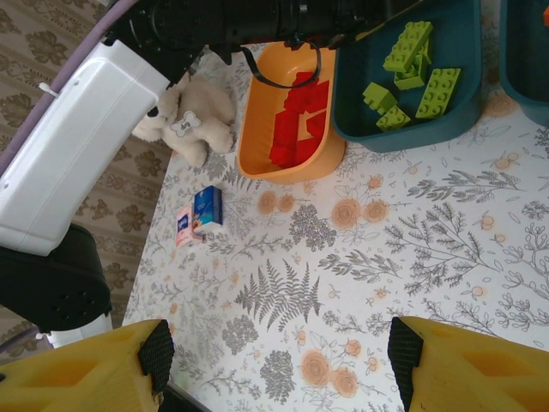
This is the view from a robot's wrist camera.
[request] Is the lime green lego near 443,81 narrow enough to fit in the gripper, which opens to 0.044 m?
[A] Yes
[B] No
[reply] A
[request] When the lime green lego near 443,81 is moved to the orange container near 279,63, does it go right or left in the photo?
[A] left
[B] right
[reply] A
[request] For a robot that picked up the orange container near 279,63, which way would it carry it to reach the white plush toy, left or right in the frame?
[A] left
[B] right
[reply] A
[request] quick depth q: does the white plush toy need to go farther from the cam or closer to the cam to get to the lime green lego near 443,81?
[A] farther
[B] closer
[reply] B
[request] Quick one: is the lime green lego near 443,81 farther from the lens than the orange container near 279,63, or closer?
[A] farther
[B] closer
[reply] B
